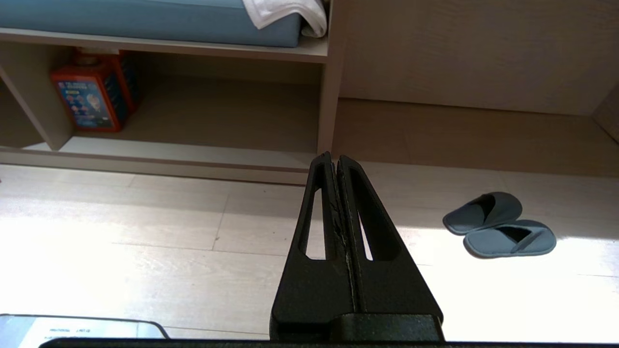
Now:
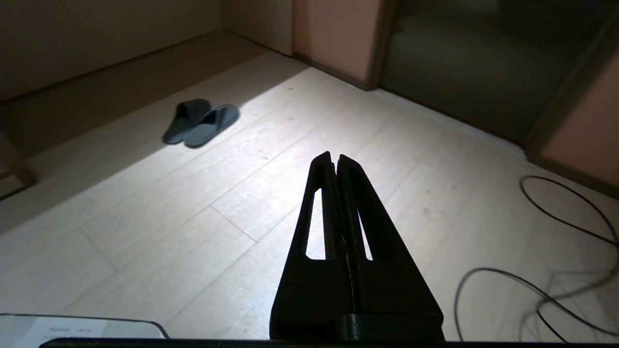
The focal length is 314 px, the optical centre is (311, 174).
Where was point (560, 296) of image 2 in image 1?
out of view
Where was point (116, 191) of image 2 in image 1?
[186, 189]
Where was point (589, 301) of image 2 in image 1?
out of view
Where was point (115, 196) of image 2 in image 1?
[185, 193]
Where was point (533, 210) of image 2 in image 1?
out of view
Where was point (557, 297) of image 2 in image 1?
out of view
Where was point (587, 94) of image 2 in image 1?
out of view
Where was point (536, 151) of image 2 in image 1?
out of view
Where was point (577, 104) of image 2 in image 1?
out of view
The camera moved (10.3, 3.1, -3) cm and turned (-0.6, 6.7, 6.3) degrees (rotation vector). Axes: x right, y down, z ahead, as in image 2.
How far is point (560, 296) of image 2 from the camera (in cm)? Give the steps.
Match in image 1: out of view, so can't triangulate
Depth ≈ 79.6 cm
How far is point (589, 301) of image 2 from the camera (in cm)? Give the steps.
Match in image 1: out of view, so can't triangulate
Depth ≈ 78.7 cm
